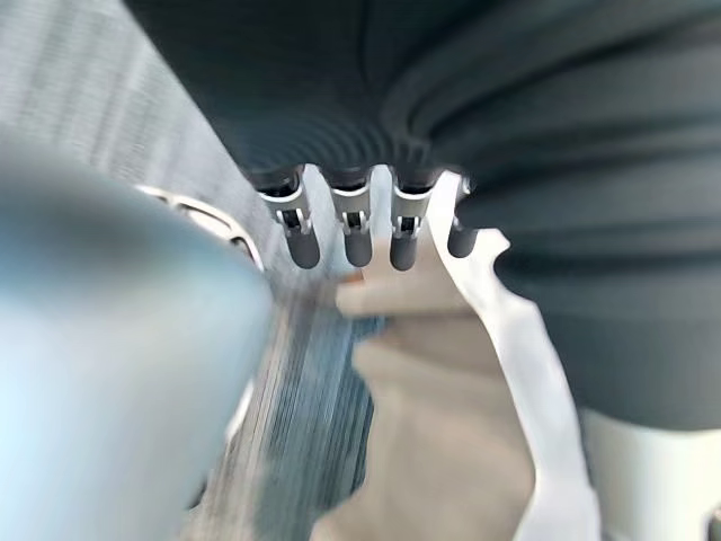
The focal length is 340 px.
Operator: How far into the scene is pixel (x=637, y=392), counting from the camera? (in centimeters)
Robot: 6.4
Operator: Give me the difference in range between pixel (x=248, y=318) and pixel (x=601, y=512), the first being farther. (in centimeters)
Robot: 5.3
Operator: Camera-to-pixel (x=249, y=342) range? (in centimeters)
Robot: 13.9
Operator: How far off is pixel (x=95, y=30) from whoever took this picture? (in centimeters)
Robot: 57.3
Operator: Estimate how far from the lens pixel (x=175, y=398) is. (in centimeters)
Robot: 10.9
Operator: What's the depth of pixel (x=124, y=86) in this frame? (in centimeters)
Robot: 58.8
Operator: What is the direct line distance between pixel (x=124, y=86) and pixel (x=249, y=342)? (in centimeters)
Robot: 68.6
